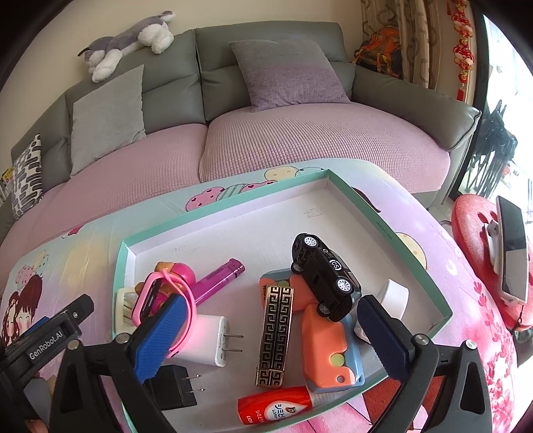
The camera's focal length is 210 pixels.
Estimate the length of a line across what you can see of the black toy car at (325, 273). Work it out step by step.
True size ~ 3.4 cm
Endpoints: (307, 285), (344, 261)
Size in pixels = sqrt((344 - 307)**2 + (285 - 261)**2) = 44 px
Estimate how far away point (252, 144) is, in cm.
42.4
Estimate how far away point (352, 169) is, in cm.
32.0
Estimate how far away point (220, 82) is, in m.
0.662
